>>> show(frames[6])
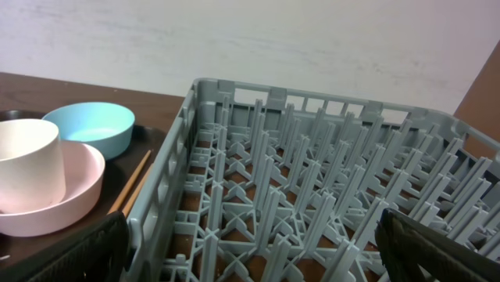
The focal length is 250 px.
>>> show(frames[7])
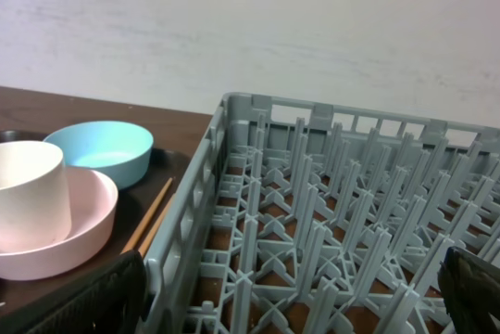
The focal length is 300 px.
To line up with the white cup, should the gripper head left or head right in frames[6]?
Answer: left
